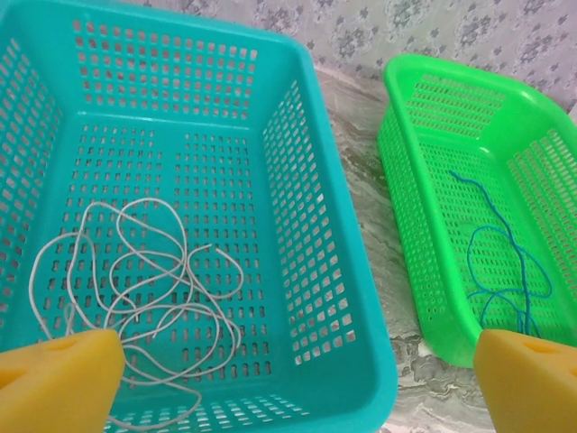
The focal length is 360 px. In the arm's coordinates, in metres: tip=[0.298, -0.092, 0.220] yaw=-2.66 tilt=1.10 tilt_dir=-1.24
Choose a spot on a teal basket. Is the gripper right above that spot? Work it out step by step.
Teal basket: pixel (129, 103)
Spot straight below the gripper: (231, 414)
Error right in the image ≈ -0.131 m
Error up in the image ≈ 0.283 m
Image right, in the arm's axes = (cos(yaw), sin(yaw)) = (cos(-2.66), sin(-2.66)) = (-0.886, -0.463)
Image up, in the arm's axes = (-sin(yaw), cos(yaw)) = (0.463, -0.886)
Move = error right × image right + error up × image up = -0.131 × (-0.886, -0.463) + 0.283 × (0.463, -0.886) = (0.247, -0.190) m
Target = tip + move = (0.298, -0.092) + (0.247, -0.190) = (0.545, -0.282) m
Distance to move = √(0.247² + (-0.190)²) = 0.312 m
Lined up (within 0.02 m)? 0.312 ≥ 0.02, so no
